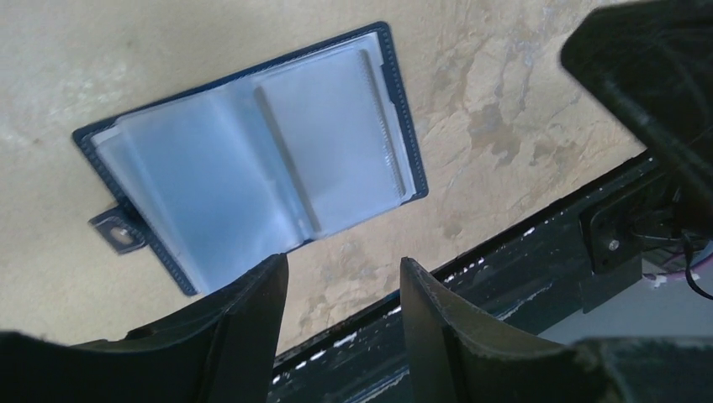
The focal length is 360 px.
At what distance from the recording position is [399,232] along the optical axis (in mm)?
242

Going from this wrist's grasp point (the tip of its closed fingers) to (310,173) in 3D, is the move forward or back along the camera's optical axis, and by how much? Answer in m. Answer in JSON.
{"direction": "forward", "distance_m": 0.044}

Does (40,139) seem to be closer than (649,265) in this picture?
Yes

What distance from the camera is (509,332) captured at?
78mm

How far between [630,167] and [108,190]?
1.153 ft

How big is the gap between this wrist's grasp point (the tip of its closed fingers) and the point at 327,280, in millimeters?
98

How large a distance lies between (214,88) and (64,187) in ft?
0.29

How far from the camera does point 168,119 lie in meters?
0.16

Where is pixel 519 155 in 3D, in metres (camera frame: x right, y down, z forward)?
(0.107, -0.033, 0.246)

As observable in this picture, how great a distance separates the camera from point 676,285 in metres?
0.36

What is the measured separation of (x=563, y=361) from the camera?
0.04 metres

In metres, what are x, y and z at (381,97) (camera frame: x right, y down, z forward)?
(0.010, -0.056, 0.188)

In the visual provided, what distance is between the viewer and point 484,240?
269 mm

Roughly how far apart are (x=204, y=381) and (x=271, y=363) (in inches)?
2.11

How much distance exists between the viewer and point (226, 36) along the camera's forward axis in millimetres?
167

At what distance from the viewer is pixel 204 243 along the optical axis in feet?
0.58

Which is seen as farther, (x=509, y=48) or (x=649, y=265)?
(x=649, y=265)

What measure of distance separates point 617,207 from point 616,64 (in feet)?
0.86

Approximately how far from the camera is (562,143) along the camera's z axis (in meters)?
0.25

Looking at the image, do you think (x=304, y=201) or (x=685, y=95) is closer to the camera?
(x=685, y=95)

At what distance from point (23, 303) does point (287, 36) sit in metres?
0.20

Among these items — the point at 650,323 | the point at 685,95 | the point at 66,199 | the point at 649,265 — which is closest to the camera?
the point at 685,95

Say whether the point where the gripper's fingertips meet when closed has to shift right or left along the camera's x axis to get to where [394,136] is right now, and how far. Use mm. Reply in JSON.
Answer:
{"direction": "right", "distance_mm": 26}

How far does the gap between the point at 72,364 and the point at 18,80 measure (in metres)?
0.17

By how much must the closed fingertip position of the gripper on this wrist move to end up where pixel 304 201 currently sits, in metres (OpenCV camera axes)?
(-0.023, -0.026, 0.050)

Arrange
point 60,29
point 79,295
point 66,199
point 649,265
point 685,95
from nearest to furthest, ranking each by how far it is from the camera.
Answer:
point 685,95 < point 60,29 < point 66,199 < point 79,295 < point 649,265

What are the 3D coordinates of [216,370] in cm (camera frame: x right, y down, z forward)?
(-2.9, 3.3, 7.2)
